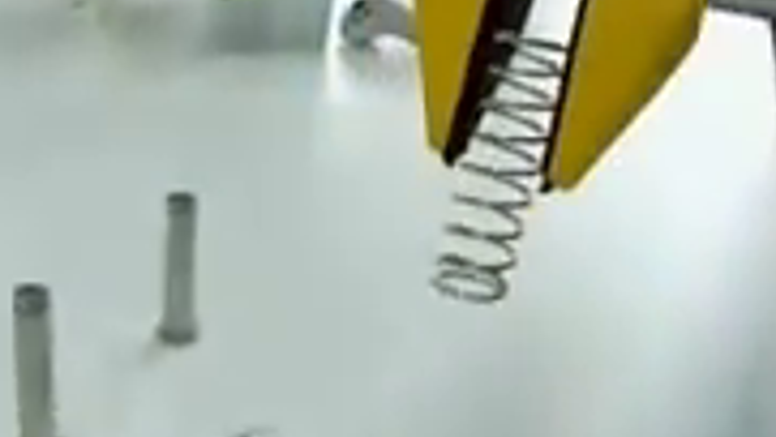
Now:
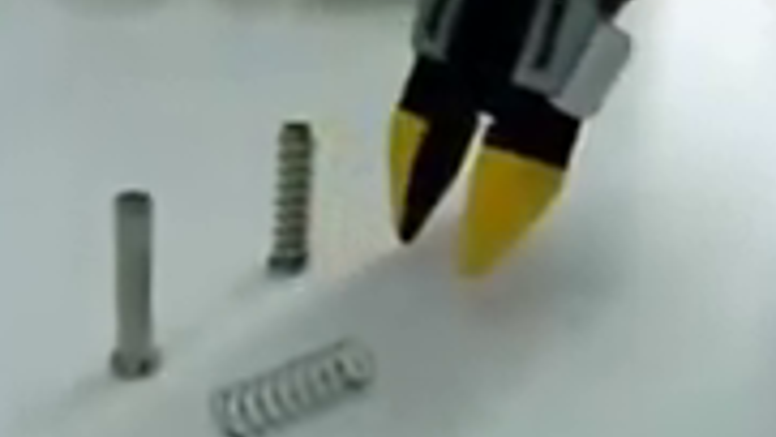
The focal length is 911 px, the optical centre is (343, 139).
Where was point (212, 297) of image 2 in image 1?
[112, 379]
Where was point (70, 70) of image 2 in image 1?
out of view
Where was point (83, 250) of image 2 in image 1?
out of view
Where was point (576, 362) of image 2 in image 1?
out of view
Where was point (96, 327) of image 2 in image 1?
out of view
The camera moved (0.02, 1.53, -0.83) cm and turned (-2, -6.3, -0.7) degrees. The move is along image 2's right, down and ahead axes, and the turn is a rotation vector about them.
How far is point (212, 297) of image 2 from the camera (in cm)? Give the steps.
Match in image 1: (112, 379)
Lens distortion: too large to triangulate
Estimated depth: about 32.8 cm
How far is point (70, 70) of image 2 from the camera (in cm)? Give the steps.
Match in image 1: out of view, so can't triangulate
Estimated depth: about 61.4 cm
